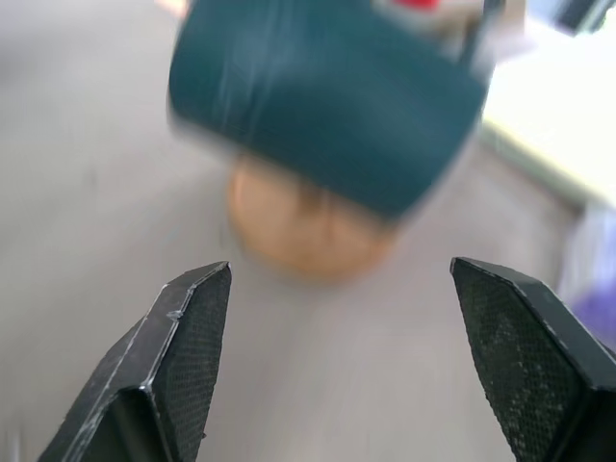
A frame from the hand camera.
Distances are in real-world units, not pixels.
measured distance point (496, 343) to point (262, 265): 17.5 cm
estimated depth of point (496, 343): 7.9 cm
point (192, 408) camera depth: 7.0 cm
farther of point (540, 317) and point (262, 265): Point (262, 265)
spatial distance point (474, 170) to point (540, 317): 27.6 cm
range to point (480, 183): 30.6 cm
depth reading for point (535, 308): 6.8 cm
sensor-to-point (474, 170) distance: 31.4 cm
